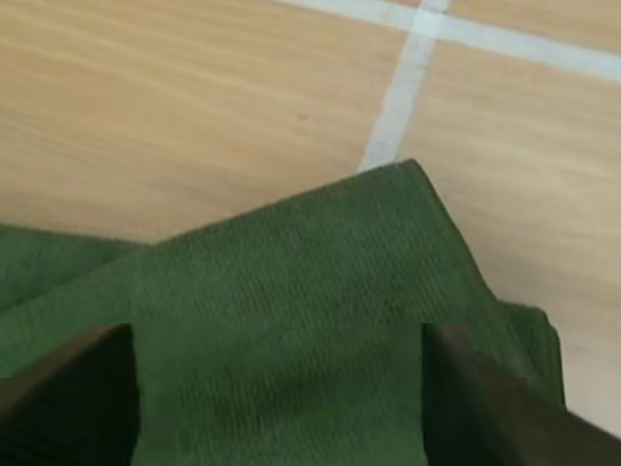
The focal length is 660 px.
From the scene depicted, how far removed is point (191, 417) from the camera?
211 mm

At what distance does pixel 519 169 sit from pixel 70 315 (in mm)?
166

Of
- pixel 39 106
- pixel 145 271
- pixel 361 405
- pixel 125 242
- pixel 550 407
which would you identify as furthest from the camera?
pixel 39 106

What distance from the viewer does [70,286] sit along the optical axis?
0.229 metres

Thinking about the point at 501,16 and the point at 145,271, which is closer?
the point at 145,271

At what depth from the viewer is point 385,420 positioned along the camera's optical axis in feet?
0.642

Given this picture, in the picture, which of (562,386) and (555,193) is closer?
(562,386)

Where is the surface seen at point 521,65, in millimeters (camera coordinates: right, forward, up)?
(83, 252, 66)

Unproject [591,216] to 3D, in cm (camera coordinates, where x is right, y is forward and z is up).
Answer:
(10.1, 23.3, 0.6)

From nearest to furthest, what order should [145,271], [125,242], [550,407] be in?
[550,407], [145,271], [125,242]

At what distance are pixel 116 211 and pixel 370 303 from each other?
113 millimetres

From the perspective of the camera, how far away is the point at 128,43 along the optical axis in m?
0.282

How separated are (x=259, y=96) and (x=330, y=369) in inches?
4.67

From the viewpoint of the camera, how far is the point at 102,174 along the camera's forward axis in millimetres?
267

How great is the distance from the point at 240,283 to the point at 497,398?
14.0 centimetres

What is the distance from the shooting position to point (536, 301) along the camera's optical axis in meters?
0.228

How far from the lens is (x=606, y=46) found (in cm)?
24.9

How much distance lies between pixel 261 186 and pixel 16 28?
13.8 cm

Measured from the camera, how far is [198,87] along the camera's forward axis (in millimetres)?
271

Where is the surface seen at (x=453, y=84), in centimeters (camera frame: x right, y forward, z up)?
(5.6, 25.5, 5.9)

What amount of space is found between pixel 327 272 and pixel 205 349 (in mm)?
46

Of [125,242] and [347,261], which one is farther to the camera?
[125,242]

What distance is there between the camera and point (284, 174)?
10.05 inches
